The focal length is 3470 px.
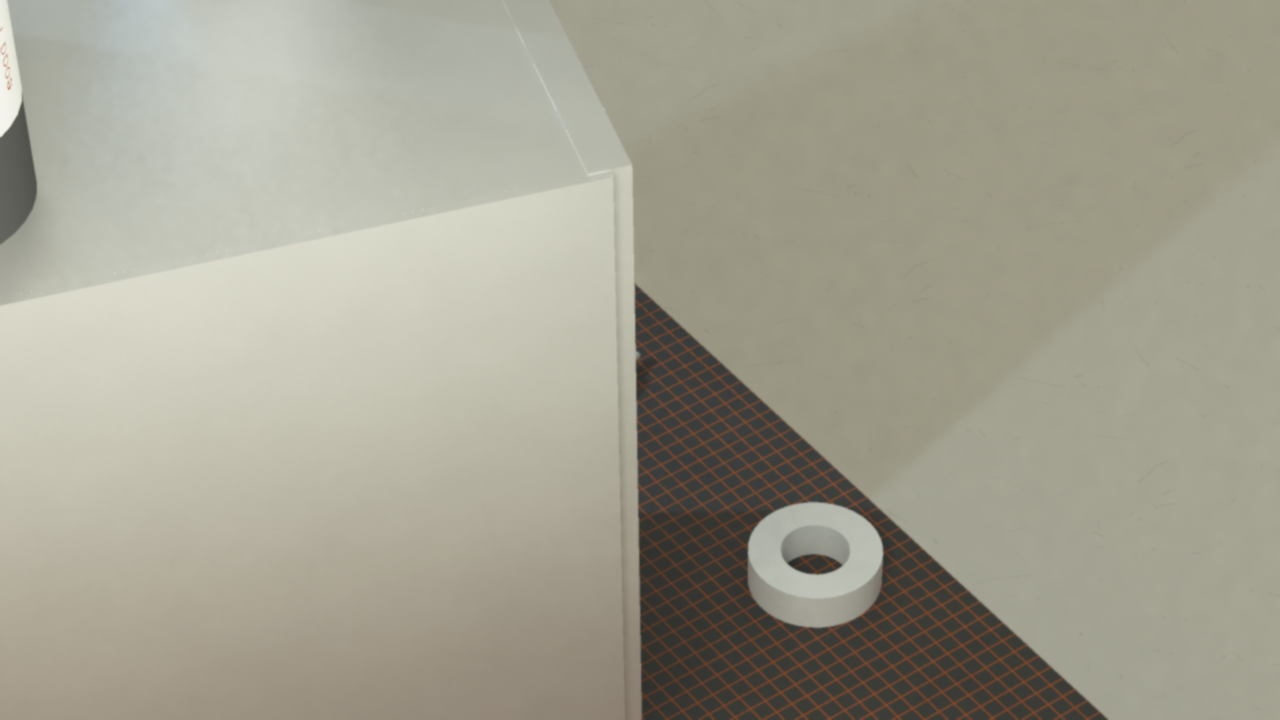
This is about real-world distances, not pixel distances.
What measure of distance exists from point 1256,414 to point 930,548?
1.114ft

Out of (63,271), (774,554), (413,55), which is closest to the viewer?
(63,271)

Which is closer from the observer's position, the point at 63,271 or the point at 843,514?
the point at 63,271

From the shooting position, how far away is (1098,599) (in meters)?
2.900

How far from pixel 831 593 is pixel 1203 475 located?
149.3 centimetres

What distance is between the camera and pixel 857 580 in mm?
1577

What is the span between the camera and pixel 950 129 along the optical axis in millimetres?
3369

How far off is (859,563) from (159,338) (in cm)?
51.6

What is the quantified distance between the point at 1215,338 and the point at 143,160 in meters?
2.082

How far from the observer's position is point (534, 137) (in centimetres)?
118.3

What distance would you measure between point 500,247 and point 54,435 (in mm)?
162

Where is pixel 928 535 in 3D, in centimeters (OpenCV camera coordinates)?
(24.6, 15.0, 295.8)

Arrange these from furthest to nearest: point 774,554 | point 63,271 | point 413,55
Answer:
1. point 774,554
2. point 413,55
3. point 63,271

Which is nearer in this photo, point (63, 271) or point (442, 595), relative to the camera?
point (63, 271)

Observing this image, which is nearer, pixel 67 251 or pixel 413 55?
pixel 67 251

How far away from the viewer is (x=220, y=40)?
4.021ft

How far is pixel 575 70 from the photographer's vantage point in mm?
1209

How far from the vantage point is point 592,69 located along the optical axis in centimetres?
344.7

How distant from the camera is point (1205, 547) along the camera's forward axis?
294.4 centimetres

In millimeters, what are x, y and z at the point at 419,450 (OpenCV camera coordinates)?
(-78, 32, 1221)

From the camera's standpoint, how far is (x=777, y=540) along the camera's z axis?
1.596m

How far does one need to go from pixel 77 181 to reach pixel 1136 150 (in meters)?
2.279

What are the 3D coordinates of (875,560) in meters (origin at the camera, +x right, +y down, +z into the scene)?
(0.108, 0.092, 1.586)
